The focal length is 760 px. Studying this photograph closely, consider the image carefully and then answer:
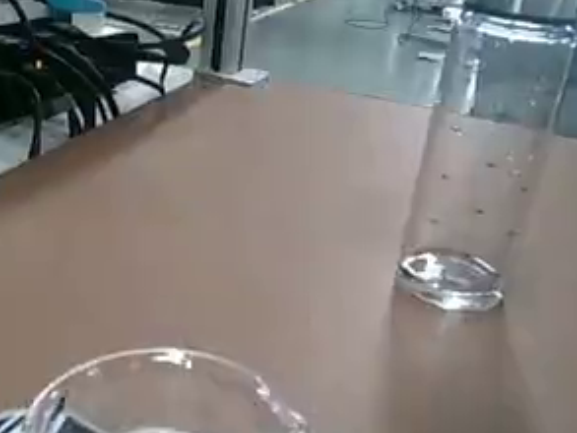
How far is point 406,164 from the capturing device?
615 millimetres

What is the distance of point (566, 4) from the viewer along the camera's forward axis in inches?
14.15

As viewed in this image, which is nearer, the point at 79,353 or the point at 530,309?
the point at 79,353

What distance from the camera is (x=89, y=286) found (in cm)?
38.0

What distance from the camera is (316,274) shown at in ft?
1.399

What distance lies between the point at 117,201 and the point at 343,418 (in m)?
0.230

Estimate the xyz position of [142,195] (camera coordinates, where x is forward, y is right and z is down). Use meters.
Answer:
(0.493, -0.096, -0.013)

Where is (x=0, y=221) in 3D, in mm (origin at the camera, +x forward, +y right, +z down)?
(434, -169, 3)

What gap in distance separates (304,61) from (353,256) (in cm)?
422.8

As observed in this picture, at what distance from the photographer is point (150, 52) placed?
2.377 ft

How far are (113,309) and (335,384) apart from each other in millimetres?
113

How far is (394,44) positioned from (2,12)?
15.951ft

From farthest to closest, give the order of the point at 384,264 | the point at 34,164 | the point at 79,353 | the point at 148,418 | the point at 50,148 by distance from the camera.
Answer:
the point at 50,148 → the point at 34,164 → the point at 384,264 → the point at 79,353 → the point at 148,418

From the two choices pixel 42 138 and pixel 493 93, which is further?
pixel 42 138

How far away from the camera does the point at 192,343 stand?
348mm

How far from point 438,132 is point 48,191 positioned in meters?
0.247

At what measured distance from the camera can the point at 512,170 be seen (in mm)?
386

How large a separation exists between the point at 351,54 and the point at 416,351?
15.279ft

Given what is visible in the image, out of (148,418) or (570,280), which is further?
(570,280)

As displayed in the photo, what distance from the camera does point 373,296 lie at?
0.412 meters

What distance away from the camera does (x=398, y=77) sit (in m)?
4.460

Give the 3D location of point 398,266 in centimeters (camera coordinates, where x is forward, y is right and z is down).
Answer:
(43.1, 6.0, 2.8)

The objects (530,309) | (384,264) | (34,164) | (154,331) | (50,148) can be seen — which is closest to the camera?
(154,331)
